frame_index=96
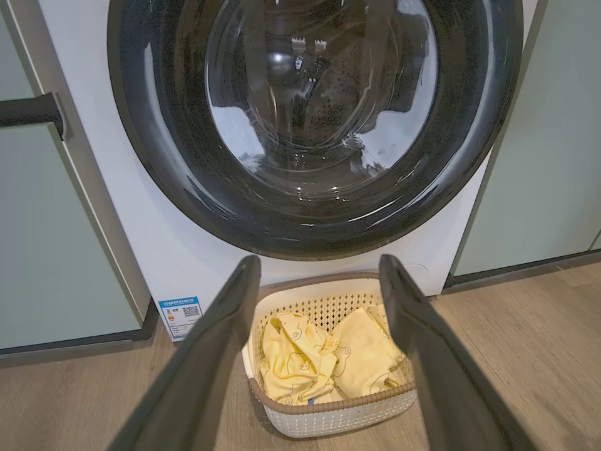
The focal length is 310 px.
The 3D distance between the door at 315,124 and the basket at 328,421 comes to 16.8 in.
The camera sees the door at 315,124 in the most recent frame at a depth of 17.3 in.
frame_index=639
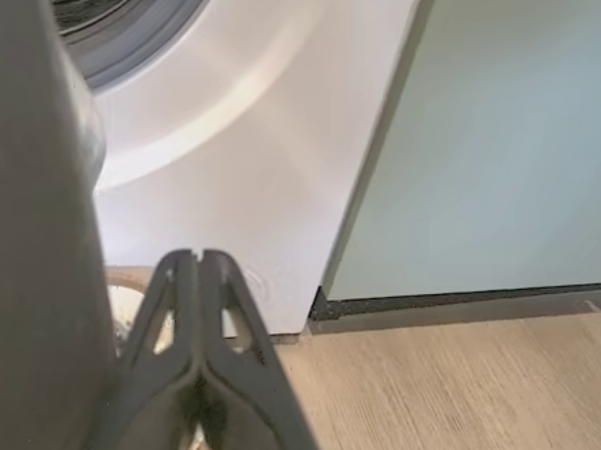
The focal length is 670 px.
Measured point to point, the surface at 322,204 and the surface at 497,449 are 12.9 in apart.
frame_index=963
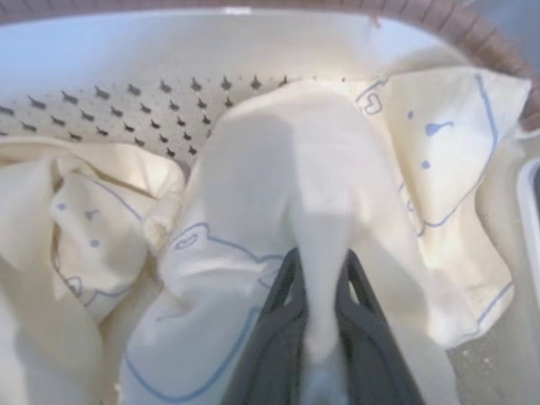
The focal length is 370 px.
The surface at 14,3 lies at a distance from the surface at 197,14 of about 2.2 in.
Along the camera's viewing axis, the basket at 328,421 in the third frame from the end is 17.3 in out.
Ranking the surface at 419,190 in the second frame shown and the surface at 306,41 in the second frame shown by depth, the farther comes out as the surface at 419,190 in the second frame shown.
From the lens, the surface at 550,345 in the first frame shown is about 24.1 in away.
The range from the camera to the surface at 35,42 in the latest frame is 5.3 in.
